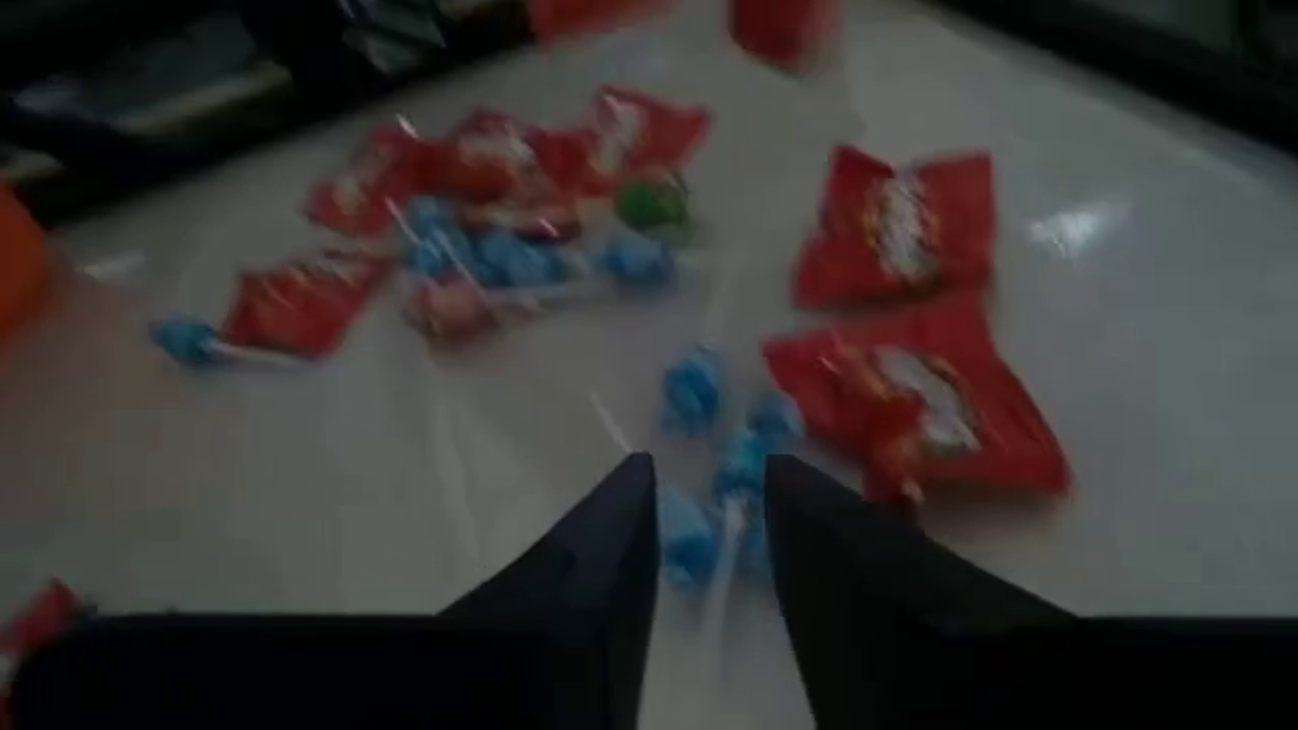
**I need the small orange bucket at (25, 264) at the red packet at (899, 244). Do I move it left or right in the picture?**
Right.

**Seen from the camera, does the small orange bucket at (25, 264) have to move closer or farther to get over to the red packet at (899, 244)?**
Closer.

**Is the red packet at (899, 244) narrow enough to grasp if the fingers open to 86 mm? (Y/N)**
Y.

